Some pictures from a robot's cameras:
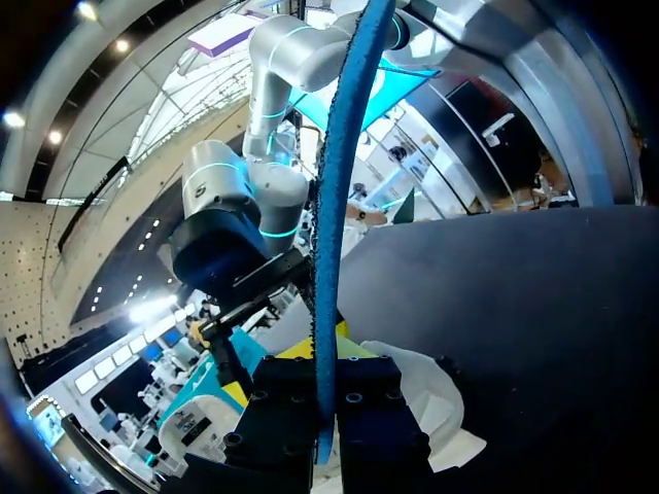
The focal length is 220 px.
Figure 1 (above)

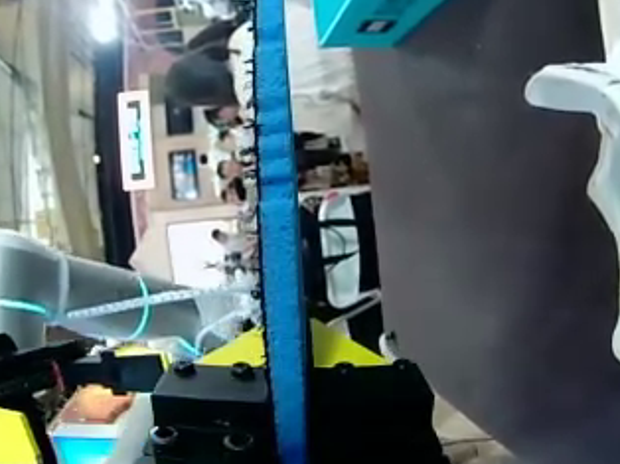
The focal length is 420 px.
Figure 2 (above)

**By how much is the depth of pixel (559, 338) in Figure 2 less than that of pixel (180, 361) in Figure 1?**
354.7 centimetres

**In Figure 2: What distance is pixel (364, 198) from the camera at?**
157.1 centimetres

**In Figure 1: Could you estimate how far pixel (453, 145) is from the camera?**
140.9 centimetres

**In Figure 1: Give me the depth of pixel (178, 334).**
488.3 centimetres

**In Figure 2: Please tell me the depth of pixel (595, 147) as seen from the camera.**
31.2 centimetres

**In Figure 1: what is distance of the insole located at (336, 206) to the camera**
5.4 centimetres

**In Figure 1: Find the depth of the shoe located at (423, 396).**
9.4 centimetres

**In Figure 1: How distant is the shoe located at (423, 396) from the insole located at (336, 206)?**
11.3 centimetres

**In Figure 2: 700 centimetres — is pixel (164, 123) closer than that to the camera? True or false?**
true

